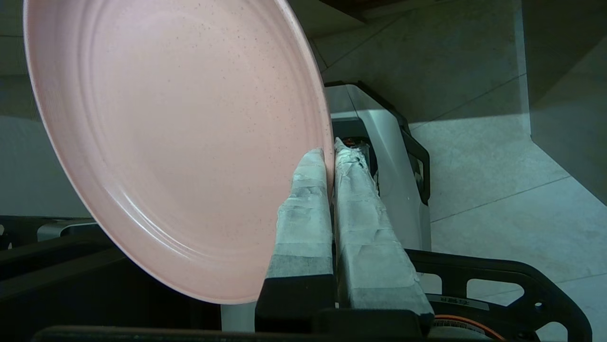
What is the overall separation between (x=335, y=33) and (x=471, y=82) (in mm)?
452

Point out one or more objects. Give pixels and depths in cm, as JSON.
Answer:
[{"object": "pink dish", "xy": [176, 142], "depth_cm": 20.2}]

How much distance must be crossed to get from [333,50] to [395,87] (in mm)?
252

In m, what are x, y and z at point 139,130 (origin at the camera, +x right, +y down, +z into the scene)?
(-0.113, -0.028, 0.209)

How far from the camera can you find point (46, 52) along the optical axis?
18.1 cm

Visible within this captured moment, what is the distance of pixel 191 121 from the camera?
0.626ft

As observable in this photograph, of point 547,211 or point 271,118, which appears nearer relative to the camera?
point 271,118

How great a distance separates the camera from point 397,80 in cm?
100.9

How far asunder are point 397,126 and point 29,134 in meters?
1.063

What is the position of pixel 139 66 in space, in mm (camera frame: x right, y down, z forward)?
(-102, -65, 188)

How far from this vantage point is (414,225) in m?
0.850

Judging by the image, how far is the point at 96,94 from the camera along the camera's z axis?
0.203m

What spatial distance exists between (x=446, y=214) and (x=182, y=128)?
3.522ft

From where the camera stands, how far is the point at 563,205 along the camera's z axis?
937mm

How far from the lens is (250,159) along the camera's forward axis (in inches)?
7.15

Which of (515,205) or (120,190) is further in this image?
(515,205)

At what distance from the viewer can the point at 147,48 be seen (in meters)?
0.180

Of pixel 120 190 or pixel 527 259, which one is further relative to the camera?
pixel 527 259
